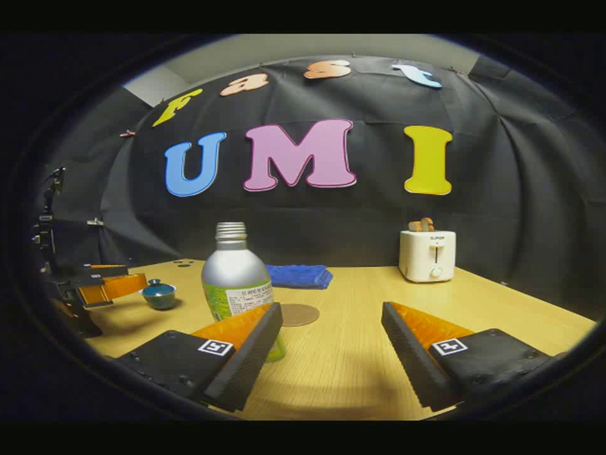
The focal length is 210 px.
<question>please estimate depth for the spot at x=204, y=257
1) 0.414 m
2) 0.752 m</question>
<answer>2) 0.752 m</answer>
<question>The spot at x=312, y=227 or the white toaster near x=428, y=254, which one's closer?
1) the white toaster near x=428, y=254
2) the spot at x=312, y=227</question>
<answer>1) the white toaster near x=428, y=254</answer>
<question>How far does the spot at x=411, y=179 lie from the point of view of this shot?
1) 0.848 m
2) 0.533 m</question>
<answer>2) 0.533 m</answer>
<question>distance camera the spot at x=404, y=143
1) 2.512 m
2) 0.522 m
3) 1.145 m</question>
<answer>2) 0.522 m</answer>
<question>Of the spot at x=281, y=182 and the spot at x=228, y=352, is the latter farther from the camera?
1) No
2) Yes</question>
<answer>1) No</answer>
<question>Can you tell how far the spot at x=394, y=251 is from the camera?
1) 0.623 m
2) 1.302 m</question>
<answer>1) 0.623 m</answer>
